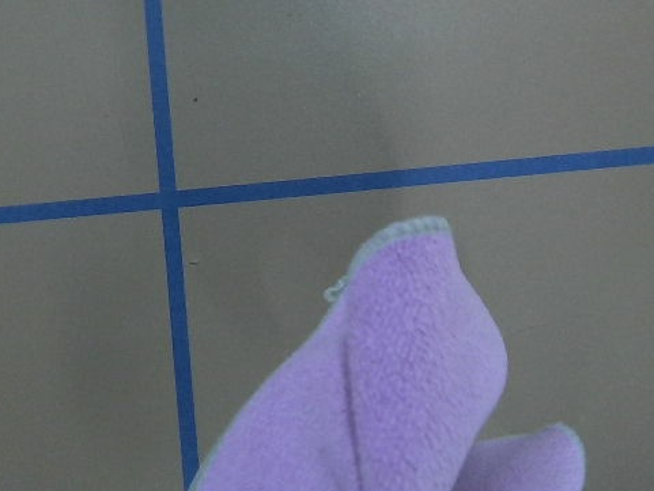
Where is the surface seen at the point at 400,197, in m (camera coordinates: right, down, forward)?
(0.043, -0.028, 0.367)

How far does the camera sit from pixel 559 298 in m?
0.37

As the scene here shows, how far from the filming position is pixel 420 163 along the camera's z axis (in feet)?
1.20

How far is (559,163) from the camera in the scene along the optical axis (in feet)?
1.19

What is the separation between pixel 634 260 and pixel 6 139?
0.38 meters

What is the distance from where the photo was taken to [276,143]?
14.49 inches

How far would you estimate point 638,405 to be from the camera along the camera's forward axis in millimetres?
366

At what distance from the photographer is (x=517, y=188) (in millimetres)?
365

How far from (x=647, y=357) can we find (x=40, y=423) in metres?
0.36

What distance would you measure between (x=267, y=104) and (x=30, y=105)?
0.459 ft

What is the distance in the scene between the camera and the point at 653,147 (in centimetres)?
36.2

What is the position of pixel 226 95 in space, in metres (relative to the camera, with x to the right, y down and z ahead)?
(-0.059, -0.088, 0.368)

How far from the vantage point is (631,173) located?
363 mm

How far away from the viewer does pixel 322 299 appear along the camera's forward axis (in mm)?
370

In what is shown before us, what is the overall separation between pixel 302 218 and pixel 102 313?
0.13m

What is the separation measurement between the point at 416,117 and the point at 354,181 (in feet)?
0.17

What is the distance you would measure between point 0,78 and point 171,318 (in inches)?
6.88

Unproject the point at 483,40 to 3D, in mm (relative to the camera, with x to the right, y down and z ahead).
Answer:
(91, -119, 363)
